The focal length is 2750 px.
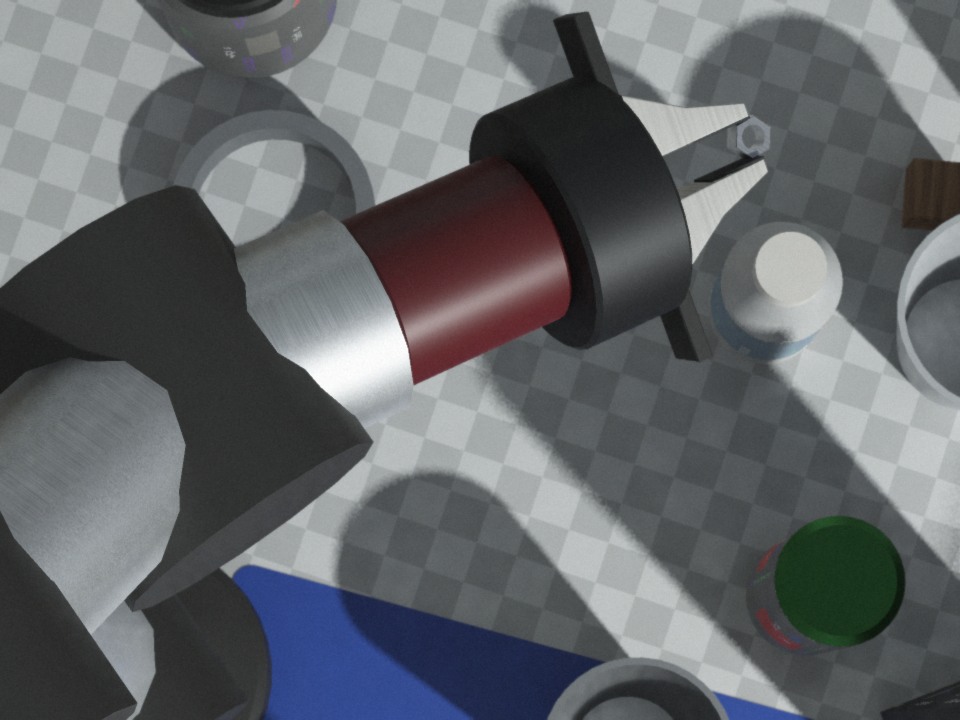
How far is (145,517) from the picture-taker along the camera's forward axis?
2.622 feet

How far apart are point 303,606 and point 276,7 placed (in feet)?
0.887

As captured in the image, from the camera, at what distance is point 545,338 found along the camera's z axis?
4.136 feet

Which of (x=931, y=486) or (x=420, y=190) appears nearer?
(x=420, y=190)

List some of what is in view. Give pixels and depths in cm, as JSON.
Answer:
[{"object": "nut", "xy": [760, 139], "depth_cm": 93.2}, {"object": "can", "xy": [826, 587], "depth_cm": 111.1}]

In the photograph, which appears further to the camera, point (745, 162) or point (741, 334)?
point (741, 334)

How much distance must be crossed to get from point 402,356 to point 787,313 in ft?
1.143

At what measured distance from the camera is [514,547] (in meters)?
1.248

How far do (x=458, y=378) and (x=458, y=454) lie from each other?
0.035 metres

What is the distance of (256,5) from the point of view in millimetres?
1166

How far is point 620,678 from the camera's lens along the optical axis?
1183 millimetres

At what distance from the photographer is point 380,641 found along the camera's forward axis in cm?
124.1

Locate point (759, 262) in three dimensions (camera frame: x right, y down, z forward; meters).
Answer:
(0.117, -0.041, 1.151)

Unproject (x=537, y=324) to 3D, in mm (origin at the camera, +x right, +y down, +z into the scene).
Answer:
(19, -12, 891)

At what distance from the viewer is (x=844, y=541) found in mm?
1114

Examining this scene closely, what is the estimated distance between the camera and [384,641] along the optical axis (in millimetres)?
1241

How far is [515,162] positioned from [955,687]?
415 mm

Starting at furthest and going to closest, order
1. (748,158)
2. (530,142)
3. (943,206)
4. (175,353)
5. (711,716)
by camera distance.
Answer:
(943,206) > (711,716) > (748,158) > (530,142) > (175,353)
